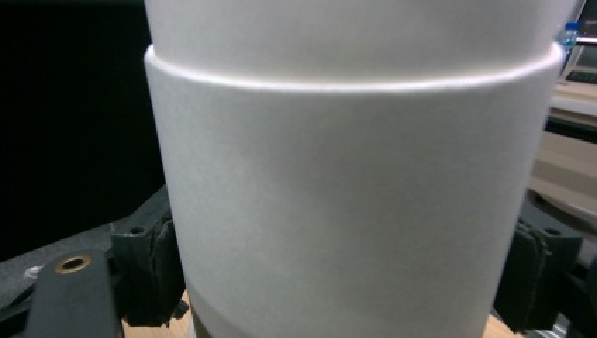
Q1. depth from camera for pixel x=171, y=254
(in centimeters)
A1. Approximately 7.4 centimeters.

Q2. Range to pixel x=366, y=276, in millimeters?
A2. Approximately 49 millimeters.

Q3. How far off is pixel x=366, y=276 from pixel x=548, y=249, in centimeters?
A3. Just about 4.4 centimeters.

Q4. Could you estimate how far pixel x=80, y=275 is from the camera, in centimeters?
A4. That's 6.0 centimeters.

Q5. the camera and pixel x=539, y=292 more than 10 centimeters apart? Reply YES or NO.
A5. NO

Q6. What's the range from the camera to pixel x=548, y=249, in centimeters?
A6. Looks like 6.3 centimeters.

